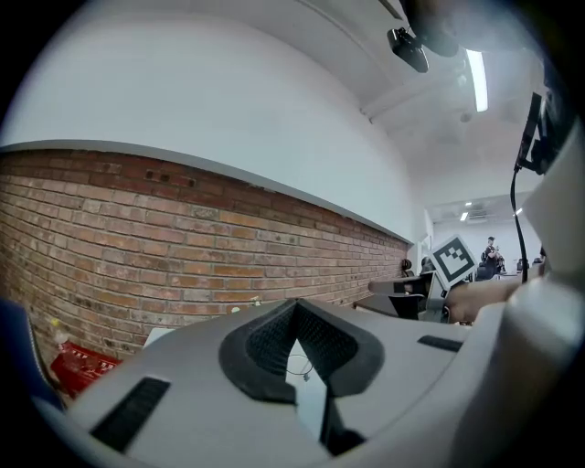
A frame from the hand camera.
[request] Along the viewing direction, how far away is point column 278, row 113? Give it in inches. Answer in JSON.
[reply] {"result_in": 22.7}
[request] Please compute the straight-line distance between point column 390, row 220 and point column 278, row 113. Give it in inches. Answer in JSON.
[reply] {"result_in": 53.1}
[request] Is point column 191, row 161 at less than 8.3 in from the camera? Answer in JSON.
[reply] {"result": false}
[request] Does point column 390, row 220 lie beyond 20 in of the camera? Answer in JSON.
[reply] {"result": true}
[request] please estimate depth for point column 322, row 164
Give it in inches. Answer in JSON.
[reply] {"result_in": 28.1}
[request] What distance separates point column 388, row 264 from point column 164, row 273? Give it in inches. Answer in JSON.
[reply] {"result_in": 77.0}
